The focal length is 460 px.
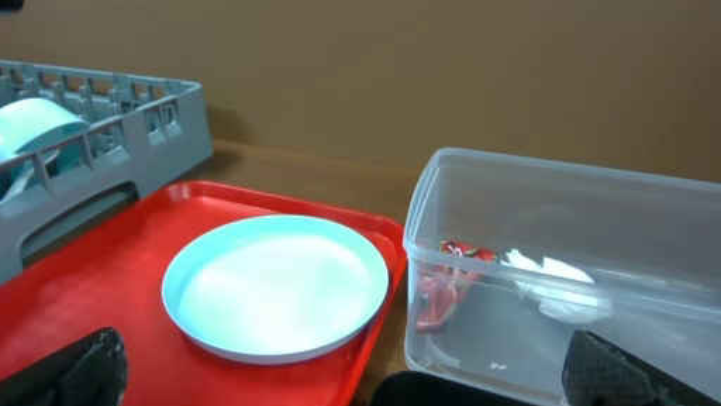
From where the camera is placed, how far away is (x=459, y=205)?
43.2cm

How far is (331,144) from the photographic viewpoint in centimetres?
65.8

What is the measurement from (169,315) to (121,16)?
53.8 centimetres

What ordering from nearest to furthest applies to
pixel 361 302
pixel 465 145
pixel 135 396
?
1. pixel 135 396
2. pixel 361 302
3. pixel 465 145

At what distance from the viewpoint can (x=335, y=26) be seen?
57.9 centimetres

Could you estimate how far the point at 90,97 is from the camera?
66.8 cm

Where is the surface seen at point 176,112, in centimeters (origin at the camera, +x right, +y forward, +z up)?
(-23.3, 56.6, 11.5)

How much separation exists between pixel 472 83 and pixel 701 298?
0.320 m

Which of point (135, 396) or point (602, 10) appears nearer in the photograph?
point (135, 396)

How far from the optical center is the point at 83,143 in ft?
1.443

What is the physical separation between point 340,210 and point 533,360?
255 millimetres

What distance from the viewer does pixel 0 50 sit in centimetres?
76.2

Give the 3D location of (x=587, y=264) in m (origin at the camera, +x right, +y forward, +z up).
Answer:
(0.211, 0.433, -0.057)

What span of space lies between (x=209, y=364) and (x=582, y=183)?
33.4cm

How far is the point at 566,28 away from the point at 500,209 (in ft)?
0.787

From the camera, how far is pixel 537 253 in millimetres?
440

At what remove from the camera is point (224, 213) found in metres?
0.500

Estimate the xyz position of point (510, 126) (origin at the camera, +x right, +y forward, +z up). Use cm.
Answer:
(18.7, 57.5, 9.6)

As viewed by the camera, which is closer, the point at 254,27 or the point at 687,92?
the point at 687,92

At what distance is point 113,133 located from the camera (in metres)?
0.481

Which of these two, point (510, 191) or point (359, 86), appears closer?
point (510, 191)

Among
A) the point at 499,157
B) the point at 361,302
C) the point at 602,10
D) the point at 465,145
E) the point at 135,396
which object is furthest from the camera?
the point at 465,145

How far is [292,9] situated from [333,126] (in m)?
0.165
